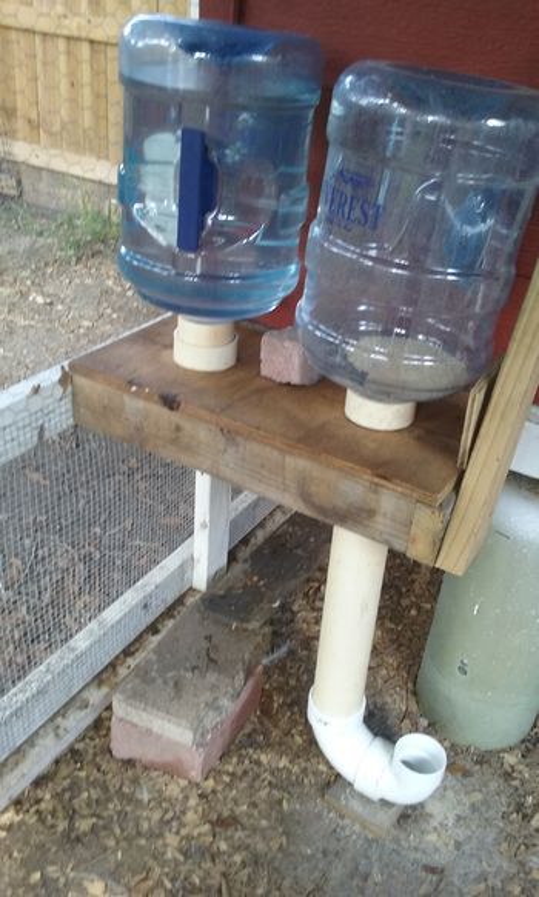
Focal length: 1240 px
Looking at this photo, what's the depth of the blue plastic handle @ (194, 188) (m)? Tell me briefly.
Around 1.52 m.
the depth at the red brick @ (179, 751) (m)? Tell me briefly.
Somewhere near 1.95 m.
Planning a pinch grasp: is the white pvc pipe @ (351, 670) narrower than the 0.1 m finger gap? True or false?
True
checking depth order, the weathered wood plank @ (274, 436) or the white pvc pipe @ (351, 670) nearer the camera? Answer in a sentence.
It looks like the weathered wood plank is nearer.
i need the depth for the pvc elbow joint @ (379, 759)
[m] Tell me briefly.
Maybe 1.88 m.
